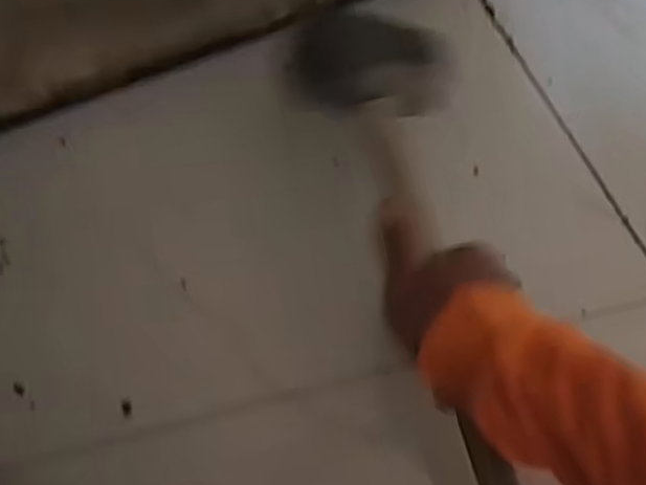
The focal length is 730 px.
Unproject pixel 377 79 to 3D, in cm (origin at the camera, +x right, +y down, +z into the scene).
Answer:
(3.4, -10.2, 45.9)

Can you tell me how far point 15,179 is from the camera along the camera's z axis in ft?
1.813

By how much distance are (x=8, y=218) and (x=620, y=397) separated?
436 mm

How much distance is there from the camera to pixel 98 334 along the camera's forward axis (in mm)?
500

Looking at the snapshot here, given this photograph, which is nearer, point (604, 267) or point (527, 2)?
point (604, 267)

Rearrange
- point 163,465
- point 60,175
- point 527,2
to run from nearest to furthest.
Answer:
1. point 163,465
2. point 60,175
3. point 527,2

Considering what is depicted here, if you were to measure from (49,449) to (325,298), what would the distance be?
0.671 ft

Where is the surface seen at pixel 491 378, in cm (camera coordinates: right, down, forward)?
(7.3, 5.9, 31.9)

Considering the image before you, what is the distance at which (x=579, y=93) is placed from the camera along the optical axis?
0.565m

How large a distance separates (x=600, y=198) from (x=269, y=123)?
24.6cm

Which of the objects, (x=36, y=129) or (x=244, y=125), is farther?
(x=36, y=129)

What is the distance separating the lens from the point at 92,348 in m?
0.499

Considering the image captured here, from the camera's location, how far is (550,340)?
31.5 cm

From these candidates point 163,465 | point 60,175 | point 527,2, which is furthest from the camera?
point 527,2

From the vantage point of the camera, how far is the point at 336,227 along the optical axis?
516 millimetres

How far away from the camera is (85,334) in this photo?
501mm

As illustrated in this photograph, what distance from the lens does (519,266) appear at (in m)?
0.509

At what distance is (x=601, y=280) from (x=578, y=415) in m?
0.232

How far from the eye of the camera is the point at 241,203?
0.521 metres

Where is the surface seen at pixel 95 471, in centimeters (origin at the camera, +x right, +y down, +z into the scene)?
(-14.4, 14.5, 47.1)

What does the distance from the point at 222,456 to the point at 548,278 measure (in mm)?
251

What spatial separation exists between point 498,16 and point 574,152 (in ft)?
0.445
